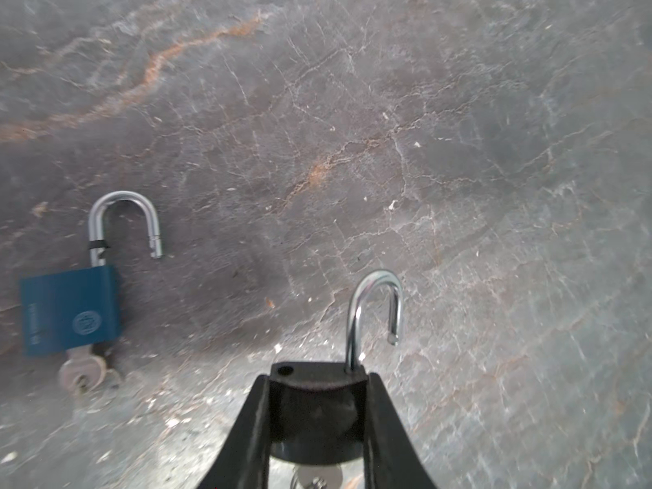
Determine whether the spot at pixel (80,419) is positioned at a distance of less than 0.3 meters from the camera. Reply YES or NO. YES.
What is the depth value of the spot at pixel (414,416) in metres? 0.181
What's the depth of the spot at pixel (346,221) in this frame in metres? 0.180
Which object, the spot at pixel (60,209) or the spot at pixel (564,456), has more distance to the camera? spot at pixel (564,456)
